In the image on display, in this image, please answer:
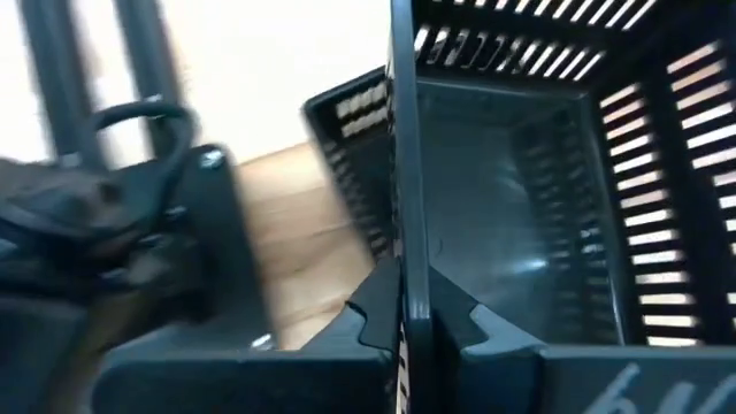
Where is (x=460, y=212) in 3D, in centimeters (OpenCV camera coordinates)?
(4.5, 0.1, 18.7)

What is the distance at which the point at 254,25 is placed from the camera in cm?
24.4

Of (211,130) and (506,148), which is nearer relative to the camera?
(506,148)

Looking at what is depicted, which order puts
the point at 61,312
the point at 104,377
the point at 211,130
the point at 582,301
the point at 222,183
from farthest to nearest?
1. the point at 211,130
2. the point at 222,183
3. the point at 582,301
4. the point at 61,312
5. the point at 104,377

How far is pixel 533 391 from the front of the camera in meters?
0.039

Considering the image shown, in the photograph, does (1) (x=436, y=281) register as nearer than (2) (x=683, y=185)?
Yes

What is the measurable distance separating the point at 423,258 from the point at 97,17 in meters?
0.278

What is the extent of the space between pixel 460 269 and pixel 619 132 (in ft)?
0.391

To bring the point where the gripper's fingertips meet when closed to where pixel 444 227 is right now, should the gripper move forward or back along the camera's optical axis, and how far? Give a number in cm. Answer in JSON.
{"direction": "forward", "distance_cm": 7.4}

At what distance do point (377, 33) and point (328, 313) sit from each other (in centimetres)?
18.5

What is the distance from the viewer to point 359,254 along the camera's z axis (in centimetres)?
23.5

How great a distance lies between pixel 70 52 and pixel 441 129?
0.230m

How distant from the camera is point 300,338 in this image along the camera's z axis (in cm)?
22.7

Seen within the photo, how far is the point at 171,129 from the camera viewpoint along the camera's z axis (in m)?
0.220

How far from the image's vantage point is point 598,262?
0.196 m

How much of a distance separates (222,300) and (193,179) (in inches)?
2.73

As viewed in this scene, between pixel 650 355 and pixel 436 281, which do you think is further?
pixel 436 281

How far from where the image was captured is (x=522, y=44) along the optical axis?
19.0 cm

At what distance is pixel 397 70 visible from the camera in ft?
0.301

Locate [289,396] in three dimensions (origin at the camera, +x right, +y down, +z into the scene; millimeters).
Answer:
(-8, 18, 35)

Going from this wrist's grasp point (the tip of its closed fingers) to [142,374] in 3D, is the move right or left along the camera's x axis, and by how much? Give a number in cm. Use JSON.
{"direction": "left", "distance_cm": 3.1}

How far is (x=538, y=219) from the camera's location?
19.6cm

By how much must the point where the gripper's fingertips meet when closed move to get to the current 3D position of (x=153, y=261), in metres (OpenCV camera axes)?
(-0.100, 0.002, 0.044)

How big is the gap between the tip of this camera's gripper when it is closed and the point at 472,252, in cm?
8.4

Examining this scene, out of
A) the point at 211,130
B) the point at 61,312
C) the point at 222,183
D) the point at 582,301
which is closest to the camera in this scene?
the point at 61,312

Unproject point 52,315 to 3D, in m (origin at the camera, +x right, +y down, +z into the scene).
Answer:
(-0.066, 0.022, 0.077)

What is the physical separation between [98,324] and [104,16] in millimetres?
239
